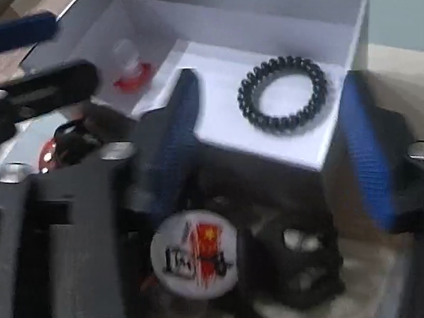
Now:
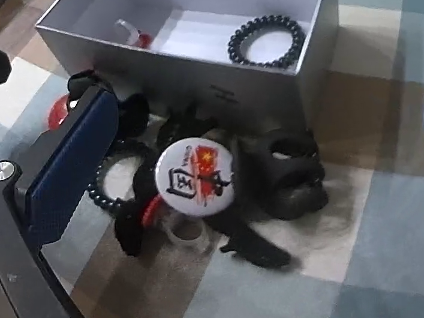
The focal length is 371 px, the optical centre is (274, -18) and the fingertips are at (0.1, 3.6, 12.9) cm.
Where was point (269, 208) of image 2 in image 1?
[278, 296]
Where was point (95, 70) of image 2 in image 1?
[85, 120]
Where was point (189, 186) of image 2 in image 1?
[188, 266]
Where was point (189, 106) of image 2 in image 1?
[191, 172]
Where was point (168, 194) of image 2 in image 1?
[164, 274]
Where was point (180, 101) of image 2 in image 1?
[181, 162]
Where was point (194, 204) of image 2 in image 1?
[193, 286]
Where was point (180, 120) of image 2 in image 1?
[181, 186]
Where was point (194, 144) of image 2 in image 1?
[195, 219]
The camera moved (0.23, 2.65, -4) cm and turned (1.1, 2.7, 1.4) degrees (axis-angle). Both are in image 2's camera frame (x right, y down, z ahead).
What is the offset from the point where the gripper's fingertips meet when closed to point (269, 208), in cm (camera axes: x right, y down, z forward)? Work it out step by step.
Match in image 1: (278, 296)
Lens distortion: too large to triangulate
Depth by eye ≈ 14.7 cm
Right of the camera ≈ -0.2 cm
Down from the camera ≈ 10.3 cm
From the fingertips = (right, down, depth) - fingertips = (-0.2, 10.3, 14.7) - (0.1, 3.6, 12.9) = (-0.3, 6.7, 1.8) cm
If I closed now, would that point be between the fingertips? no
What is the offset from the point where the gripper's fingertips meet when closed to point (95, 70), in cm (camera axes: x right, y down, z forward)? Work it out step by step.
Match in image 1: (85, 120)
Lens distortion: too large to triangulate
Depth by eye ≈ 21.2 cm
Right of the camera ≈ -11.4 cm
Down from the camera ≈ 5.6 cm
From the fingertips = (right, down, depth) - fingertips = (-11.4, 5.6, 21.2) - (0.1, 3.6, 12.9) = (-11.5, 2.0, 8.3) cm
If I closed now, would that point be between the fingertips? no
